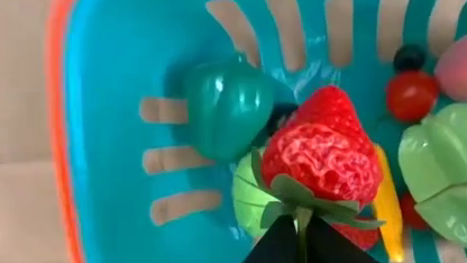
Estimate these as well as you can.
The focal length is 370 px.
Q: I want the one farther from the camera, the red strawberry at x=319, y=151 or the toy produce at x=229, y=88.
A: the toy produce
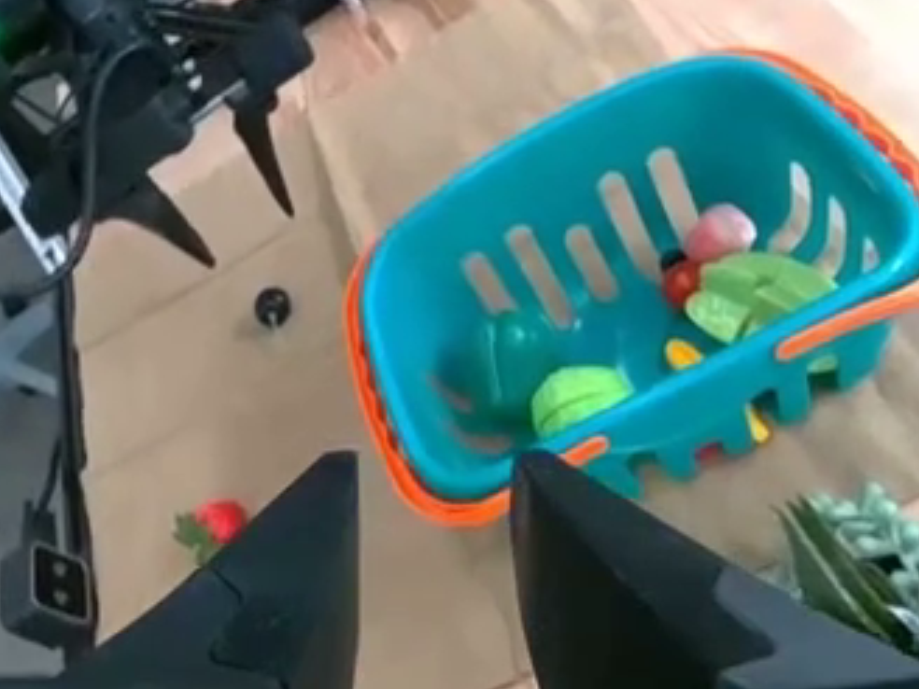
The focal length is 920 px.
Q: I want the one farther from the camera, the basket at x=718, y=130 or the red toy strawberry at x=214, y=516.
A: the red toy strawberry
